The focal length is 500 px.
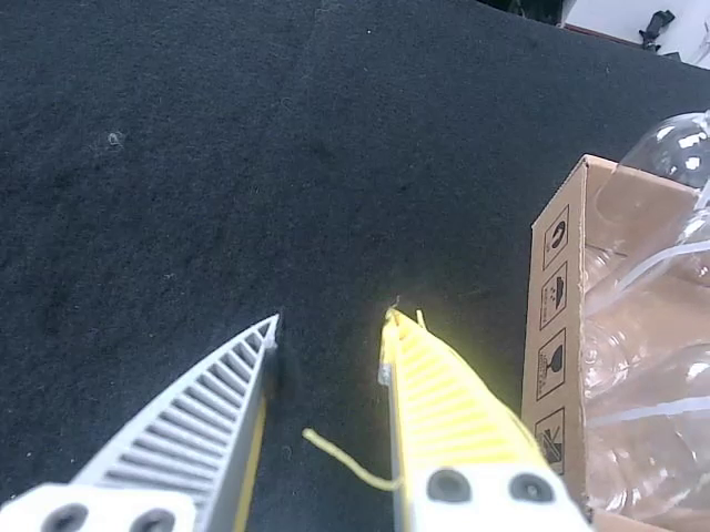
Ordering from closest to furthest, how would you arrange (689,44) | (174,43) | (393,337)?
(393,337) → (174,43) → (689,44)

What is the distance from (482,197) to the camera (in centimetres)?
28.9

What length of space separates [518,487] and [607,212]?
195 mm

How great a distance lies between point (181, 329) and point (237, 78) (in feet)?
0.642

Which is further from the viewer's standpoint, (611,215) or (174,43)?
(174,43)

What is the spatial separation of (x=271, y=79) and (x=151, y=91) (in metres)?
0.078

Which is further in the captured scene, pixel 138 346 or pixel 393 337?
pixel 138 346

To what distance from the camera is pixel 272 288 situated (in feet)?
0.793

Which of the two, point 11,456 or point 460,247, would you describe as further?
point 460,247

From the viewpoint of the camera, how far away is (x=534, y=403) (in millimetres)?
203

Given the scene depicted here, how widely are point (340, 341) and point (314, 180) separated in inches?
4.13

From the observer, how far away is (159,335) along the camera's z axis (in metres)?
0.222

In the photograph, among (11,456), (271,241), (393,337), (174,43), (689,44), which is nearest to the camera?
(393,337)

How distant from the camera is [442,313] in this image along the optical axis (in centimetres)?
24.0

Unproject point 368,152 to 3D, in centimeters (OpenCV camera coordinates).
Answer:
(1.0, -6.9, 30.6)

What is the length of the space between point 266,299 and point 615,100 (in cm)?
28.7

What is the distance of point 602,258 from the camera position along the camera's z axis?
25.5 cm

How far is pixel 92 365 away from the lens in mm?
212

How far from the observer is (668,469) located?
0.661ft

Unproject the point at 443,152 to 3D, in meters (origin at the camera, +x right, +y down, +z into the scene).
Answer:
(0.056, -0.070, 0.311)

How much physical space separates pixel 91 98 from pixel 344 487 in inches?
11.18

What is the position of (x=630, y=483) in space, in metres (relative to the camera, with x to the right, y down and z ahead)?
(0.108, 0.085, 0.195)

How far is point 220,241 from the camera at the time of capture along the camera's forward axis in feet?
0.842
